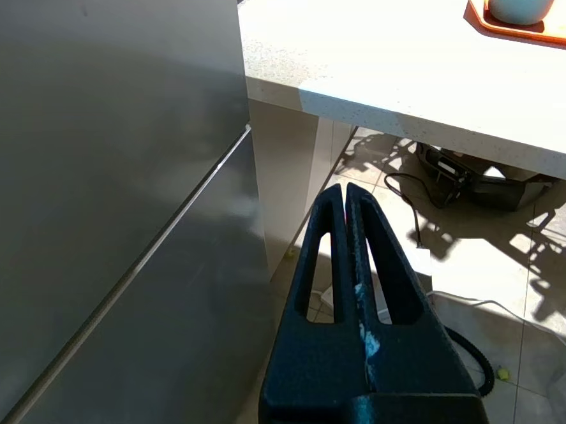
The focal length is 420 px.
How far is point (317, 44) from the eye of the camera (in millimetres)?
690

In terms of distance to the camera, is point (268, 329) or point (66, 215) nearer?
point (66, 215)

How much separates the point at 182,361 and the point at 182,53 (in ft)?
1.324

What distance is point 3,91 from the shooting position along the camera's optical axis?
0.260 meters

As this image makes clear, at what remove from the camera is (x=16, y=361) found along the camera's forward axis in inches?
13.04

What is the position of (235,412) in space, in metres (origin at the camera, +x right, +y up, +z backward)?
(-0.101, -0.442, -0.914)

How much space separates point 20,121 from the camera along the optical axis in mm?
274

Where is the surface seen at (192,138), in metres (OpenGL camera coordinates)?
(-0.093, 0.078, -0.442)

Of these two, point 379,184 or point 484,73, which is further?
point 379,184

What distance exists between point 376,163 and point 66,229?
62.02 inches

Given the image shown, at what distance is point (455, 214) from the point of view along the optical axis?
1554 mm

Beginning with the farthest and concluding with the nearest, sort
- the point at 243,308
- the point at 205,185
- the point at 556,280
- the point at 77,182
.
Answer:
the point at 556,280, the point at 243,308, the point at 205,185, the point at 77,182

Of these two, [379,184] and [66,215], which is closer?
[66,215]

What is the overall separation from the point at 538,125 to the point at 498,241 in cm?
103.8

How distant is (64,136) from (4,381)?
0.637ft

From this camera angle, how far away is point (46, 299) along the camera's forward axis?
1.115ft

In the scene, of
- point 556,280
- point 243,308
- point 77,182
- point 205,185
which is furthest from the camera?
point 556,280

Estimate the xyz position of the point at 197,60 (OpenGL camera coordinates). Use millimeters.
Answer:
(-81, 147, -408)

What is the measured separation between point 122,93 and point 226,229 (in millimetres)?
274

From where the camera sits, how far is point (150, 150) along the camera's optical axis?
389 mm

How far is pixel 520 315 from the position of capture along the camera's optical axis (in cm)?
124.9

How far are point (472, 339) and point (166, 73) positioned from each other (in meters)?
1.179

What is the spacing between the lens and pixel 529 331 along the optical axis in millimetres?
1213
